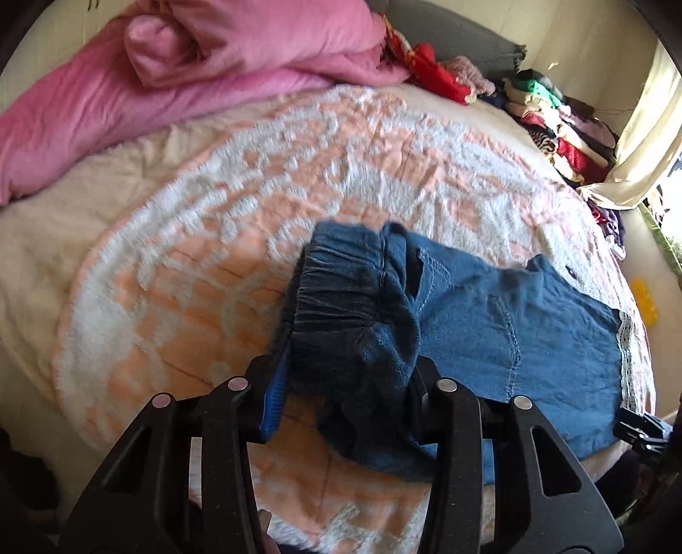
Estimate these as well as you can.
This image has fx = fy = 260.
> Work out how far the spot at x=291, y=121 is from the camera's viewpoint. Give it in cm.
32.6
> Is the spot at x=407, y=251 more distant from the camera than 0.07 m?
Yep.
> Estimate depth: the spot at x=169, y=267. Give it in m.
0.159
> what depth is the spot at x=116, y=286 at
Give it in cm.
14.2
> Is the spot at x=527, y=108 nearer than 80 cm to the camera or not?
Nope.
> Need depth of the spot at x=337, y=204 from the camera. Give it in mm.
243
